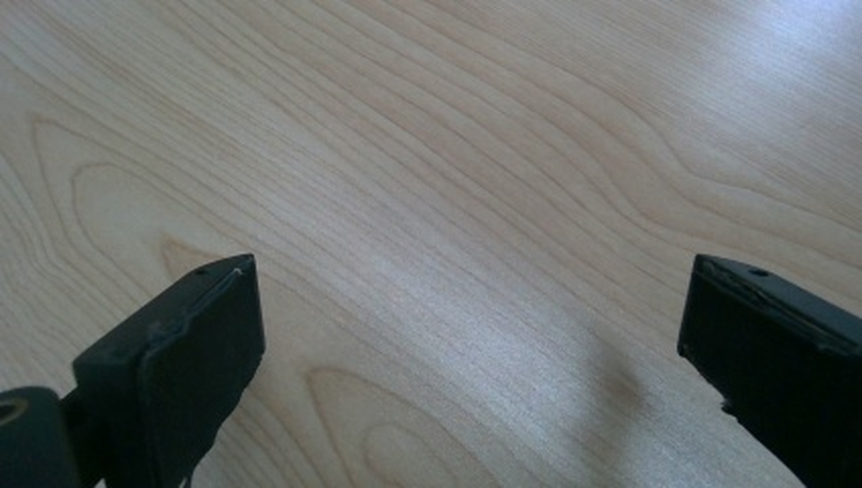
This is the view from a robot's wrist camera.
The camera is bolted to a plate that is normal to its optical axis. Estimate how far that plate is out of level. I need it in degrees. 27
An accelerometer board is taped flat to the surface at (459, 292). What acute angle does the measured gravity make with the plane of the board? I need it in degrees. 90
